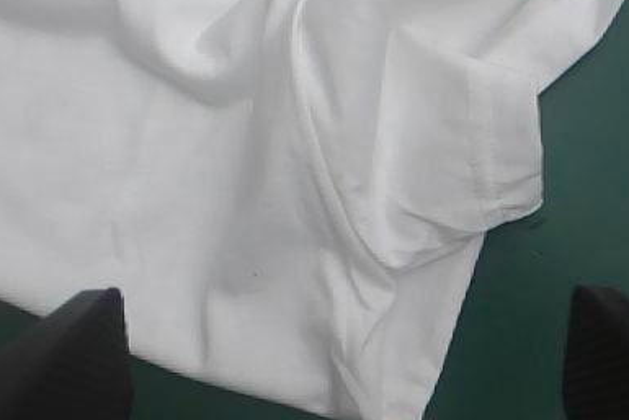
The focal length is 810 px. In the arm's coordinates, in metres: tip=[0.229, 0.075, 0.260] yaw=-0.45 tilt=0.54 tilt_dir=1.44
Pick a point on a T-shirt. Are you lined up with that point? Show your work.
T-shirt: pixel (221, 58)
Spot straight below the gripper: (421, 294)
Gap right in the picture ≈ -0.077 m
Gap up in the picture ≈ 0.087 m
Picture right, in the arm's axes = (cos(yaw), sin(yaw)) = (cos(-0.45), sin(-0.45)) = (0.900, -0.435)
Picture up, in the arm's axes = (-sin(yaw), cos(yaw)) = (0.435, 0.900)
Move = gap right · picture right + gap up · picture up = -0.077 · (0.900, -0.435) + 0.087 · (0.435, 0.900) = (-0.031, 0.112) m
New position = tip + move = (0.229, 0.075) + (-0.031, 0.112) = (0.198, 0.187) m
Length of the move = √((-0.031)² + 0.112²) = 0.116 m
Lined up (within 0.02 m)? 0.116 ≥ 0.02, so no
